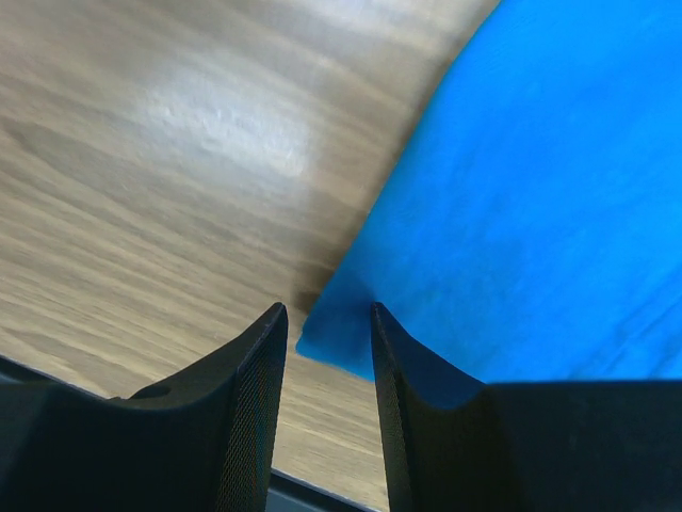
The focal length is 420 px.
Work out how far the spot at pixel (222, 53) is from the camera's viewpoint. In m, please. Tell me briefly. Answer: 0.126 m from the camera.
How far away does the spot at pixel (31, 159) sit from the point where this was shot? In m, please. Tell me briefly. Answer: Looks like 0.148 m.
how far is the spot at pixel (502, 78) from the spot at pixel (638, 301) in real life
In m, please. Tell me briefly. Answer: I get 0.090 m.
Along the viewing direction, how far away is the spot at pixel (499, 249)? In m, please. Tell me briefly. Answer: Maybe 0.137 m.
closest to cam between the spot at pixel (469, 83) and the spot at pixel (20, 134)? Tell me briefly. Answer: The spot at pixel (469, 83) is closer to the camera.
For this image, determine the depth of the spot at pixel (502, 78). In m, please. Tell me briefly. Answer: It's roughly 0.117 m from the lens.
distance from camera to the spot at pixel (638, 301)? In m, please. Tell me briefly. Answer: 0.142 m.
